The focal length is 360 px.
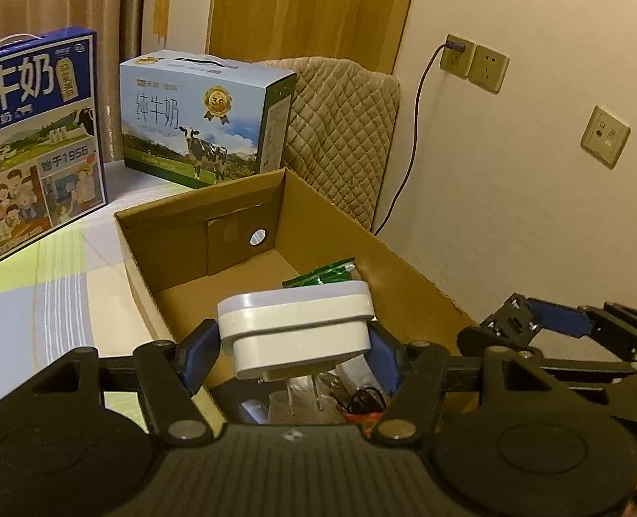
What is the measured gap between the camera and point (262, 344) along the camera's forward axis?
0.12 meters

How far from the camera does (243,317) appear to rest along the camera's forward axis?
118mm

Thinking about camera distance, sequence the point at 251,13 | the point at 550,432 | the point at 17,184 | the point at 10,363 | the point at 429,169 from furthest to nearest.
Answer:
the point at 429,169
the point at 251,13
the point at 17,184
the point at 10,363
the point at 550,432

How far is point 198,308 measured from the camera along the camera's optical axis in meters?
0.40

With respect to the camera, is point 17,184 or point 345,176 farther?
point 345,176

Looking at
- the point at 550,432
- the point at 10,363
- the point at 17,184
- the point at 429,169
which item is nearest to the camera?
the point at 550,432

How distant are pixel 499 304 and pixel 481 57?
1.863 ft

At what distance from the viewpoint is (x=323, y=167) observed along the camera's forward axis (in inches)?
32.00

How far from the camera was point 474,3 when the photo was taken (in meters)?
0.58

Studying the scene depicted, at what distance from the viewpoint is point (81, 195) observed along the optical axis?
44.0cm

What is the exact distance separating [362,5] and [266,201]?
0.57 m

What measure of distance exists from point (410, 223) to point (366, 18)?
0.54m

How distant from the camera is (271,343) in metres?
0.12

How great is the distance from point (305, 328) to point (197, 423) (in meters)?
0.06

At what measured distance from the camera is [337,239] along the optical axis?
39.0 cm

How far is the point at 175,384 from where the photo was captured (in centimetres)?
7.6

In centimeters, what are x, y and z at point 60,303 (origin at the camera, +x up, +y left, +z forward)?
(-5.9, 30.8, 34.8)

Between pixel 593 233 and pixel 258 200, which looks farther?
pixel 593 233

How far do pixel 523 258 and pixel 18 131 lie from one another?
923 millimetres

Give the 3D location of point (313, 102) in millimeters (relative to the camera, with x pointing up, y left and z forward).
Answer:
(326, 6, 702)

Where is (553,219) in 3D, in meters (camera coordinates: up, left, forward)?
(0.073, -0.484, 0.619)

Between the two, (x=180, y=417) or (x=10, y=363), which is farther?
(x=10, y=363)

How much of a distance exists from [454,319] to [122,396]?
323 mm
